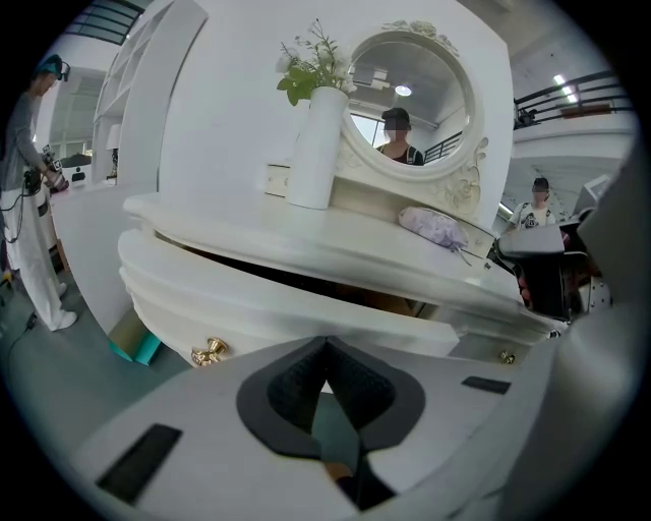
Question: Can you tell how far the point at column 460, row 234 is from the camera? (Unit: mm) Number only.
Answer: 282

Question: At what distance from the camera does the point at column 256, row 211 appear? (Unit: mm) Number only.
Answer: 191

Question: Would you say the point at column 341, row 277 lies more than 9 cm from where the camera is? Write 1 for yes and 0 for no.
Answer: 1

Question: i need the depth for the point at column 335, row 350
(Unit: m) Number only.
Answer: 0.091

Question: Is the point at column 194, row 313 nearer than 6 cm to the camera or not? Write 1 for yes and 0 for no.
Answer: 0

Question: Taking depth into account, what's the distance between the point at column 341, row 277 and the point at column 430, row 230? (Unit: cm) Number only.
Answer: 30.3

